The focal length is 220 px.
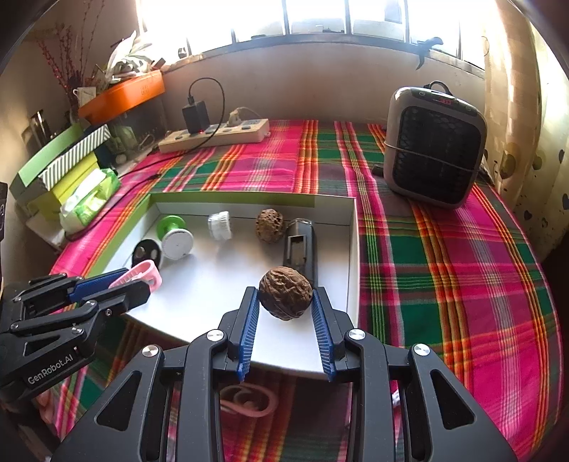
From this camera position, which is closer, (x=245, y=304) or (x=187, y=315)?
(x=245, y=304)

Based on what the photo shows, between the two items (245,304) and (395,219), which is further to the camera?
(395,219)

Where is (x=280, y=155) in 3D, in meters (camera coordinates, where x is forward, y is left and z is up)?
(0.330, 0.004, 0.131)

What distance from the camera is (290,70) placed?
1.300 feet

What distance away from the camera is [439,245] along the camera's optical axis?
18.2cm

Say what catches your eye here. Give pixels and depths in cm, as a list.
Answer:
- tabletop (444,270): 16.2 cm

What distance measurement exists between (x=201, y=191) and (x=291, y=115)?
37.6 cm

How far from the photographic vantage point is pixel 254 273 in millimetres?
184

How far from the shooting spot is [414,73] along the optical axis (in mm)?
314

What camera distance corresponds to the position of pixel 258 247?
0.663 ft

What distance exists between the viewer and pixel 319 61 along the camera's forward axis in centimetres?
36.7

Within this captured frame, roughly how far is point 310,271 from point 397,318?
0.078m

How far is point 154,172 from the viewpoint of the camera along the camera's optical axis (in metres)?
0.356

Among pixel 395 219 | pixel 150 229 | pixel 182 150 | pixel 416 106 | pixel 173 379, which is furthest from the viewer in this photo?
pixel 182 150

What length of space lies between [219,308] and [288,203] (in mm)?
113

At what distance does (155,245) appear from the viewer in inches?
7.29

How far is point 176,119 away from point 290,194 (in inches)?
22.18

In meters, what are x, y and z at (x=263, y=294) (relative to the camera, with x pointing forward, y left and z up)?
(0.112, 0.010, -0.029)
